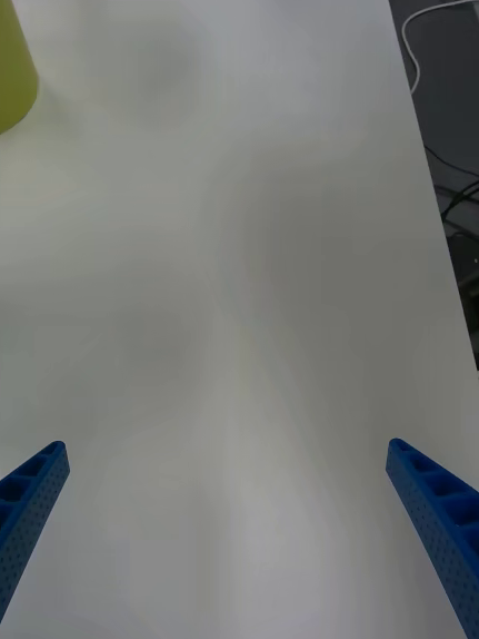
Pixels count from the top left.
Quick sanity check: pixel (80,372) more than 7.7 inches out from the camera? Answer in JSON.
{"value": true}
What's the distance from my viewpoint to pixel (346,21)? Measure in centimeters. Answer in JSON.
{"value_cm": 54.7}
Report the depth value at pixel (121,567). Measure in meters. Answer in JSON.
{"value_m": 0.326}
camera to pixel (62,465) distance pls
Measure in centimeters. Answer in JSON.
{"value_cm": 16.0}
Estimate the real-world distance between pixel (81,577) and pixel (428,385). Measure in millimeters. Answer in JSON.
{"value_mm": 320}
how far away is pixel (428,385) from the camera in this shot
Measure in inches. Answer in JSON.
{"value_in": 14.9}
